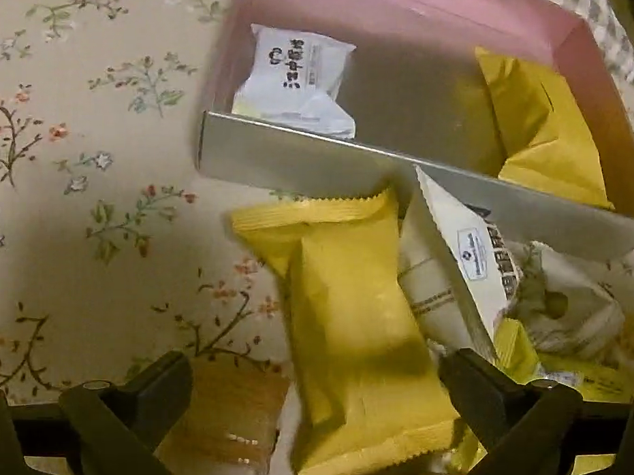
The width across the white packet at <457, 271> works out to five centimetres.
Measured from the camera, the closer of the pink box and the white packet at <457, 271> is the white packet.
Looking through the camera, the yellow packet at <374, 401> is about seventeen centimetres away.
